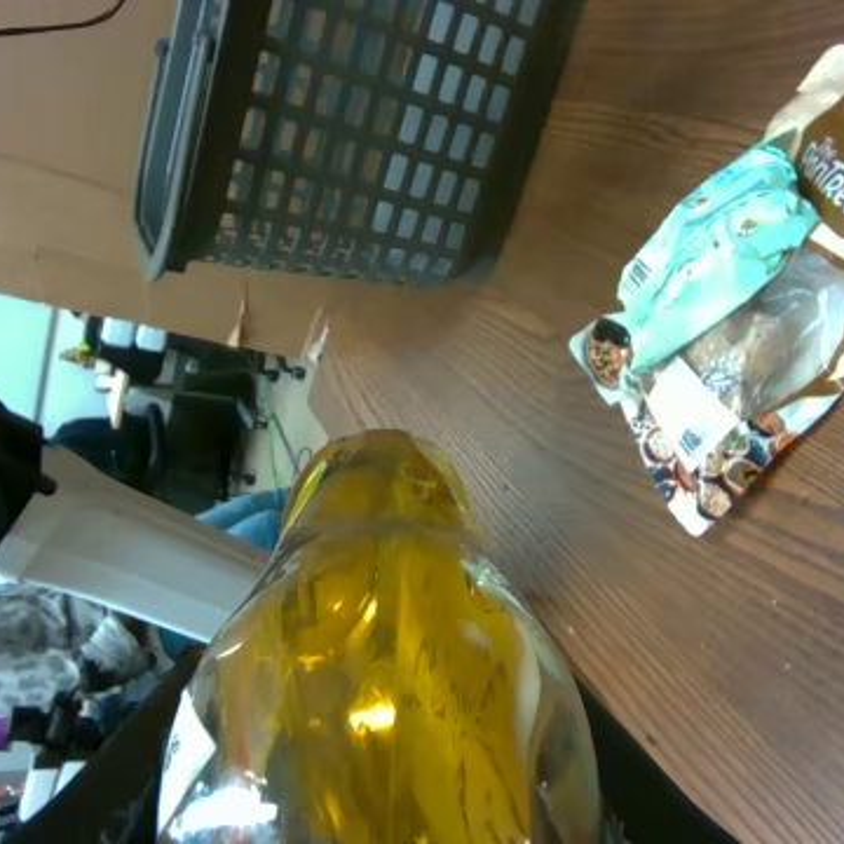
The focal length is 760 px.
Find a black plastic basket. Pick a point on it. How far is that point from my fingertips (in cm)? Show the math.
Where the fingertips would meet: at (392, 696), depth ≈ 9.5 cm
Black plastic basket: at (345, 120), depth ≈ 54.0 cm
Ahead = object depth − fingertip depth = 54.0 − 9.5 = 44.5 cm
Right of the fingertips ≈ -3.4 cm
Down from the fingertips ≈ -24.6 cm
Straight-line distance = √(ahead² + right² + down²) = √(44.5² + (-3.4)² + (-24.6)²) = 51.0 cm
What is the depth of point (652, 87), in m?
0.52
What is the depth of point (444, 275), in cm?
63.9
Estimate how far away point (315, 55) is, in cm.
50.8
